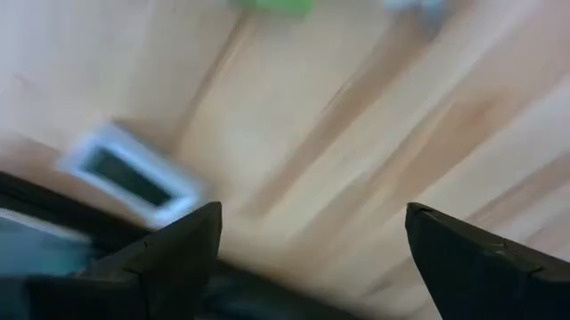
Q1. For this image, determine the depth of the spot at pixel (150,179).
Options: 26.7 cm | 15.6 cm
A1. 15.6 cm

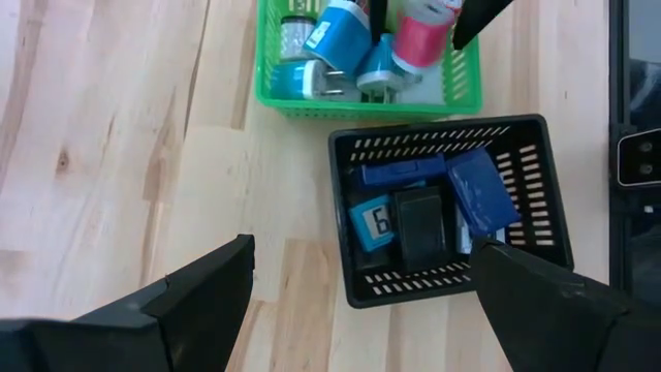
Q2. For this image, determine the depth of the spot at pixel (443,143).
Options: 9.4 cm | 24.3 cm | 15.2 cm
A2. 24.3 cm

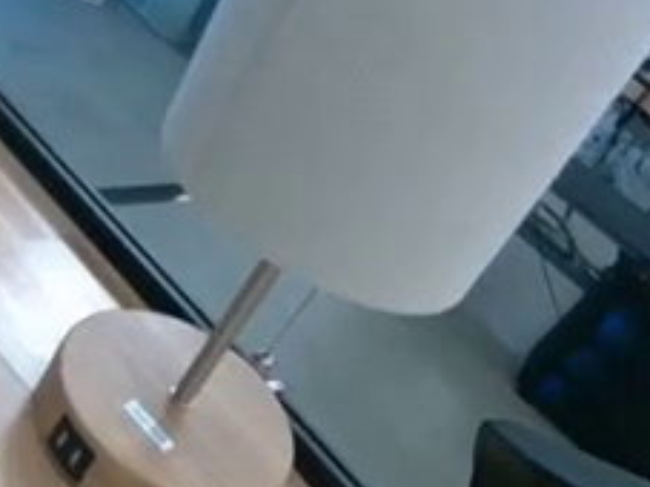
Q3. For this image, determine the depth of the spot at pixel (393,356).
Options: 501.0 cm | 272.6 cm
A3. 272.6 cm

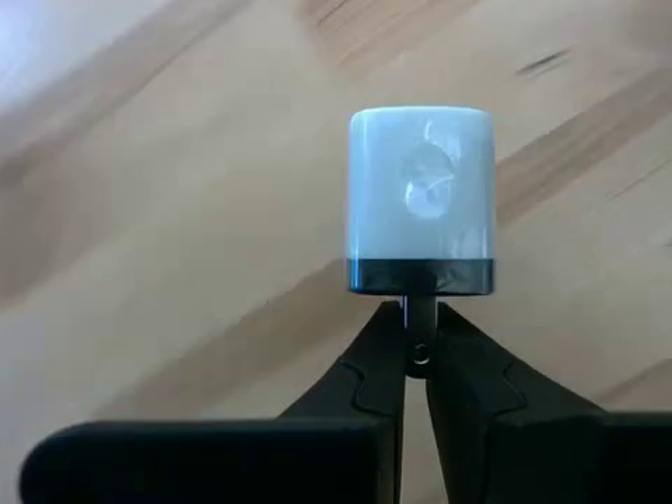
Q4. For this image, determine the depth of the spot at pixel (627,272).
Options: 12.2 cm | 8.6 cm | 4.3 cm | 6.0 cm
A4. 12.2 cm

